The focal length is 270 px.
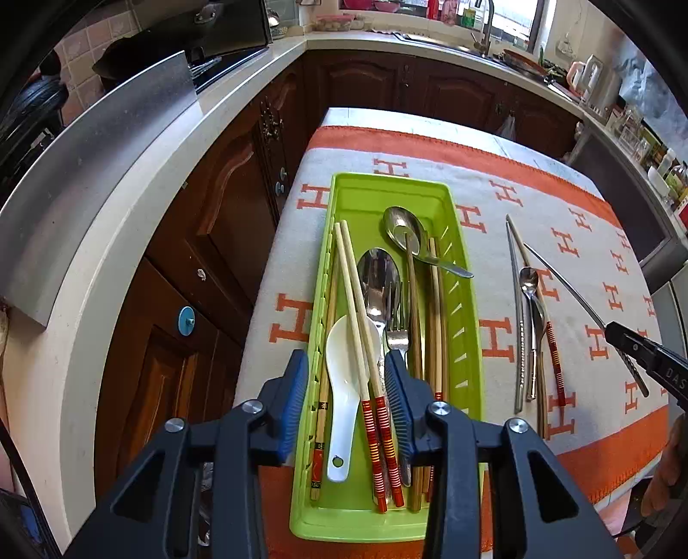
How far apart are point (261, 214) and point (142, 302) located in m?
0.38

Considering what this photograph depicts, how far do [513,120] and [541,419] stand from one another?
1.02m

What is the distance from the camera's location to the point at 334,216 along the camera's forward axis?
0.24 metres

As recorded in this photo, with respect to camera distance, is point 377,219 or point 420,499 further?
point 377,219

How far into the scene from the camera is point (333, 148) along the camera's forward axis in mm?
342

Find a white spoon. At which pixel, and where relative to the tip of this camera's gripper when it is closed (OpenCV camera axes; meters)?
[339,387], offset (-0.002, 0.034, 0.051)

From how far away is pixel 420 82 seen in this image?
65.0 centimetres

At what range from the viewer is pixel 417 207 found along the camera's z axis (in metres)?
0.27

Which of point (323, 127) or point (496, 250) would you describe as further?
point (323, 127)

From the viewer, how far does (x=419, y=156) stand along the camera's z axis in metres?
0.34

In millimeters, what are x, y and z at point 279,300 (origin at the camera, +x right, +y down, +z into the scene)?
(-55, 8, 228)

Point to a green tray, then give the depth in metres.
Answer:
[387,178], 0.244 metres

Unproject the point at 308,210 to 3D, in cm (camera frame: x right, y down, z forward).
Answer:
(-3.8, -8.9, 27.9)

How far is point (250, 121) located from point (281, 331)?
39.7 centimetres

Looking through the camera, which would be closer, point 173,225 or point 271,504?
point 271,504

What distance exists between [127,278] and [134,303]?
0.04 metres

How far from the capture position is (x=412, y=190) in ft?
0.82

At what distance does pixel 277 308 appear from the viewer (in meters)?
0.23

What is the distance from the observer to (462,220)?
11.03 inches
